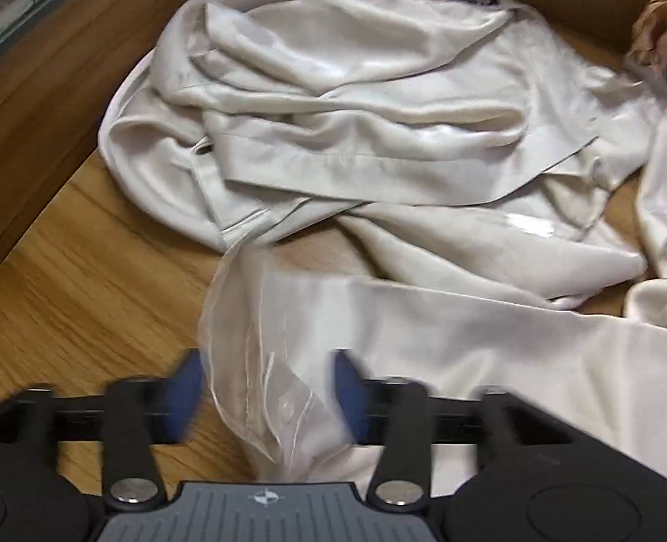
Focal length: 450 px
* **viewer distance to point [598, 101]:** 33.5 cm
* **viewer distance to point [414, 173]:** 28.6 cm
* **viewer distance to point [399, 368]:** 26.2 cm
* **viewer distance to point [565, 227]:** 28.2 cm
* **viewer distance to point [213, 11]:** 32.0 cm
